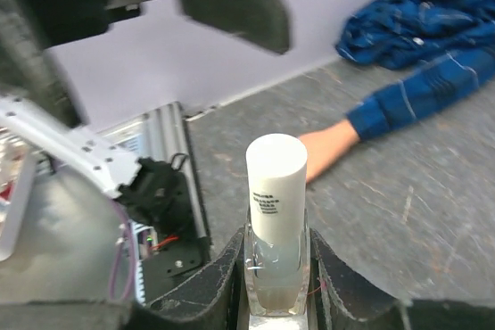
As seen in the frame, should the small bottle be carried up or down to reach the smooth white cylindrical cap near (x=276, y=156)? up
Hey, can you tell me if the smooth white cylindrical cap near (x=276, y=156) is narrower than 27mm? Yes.
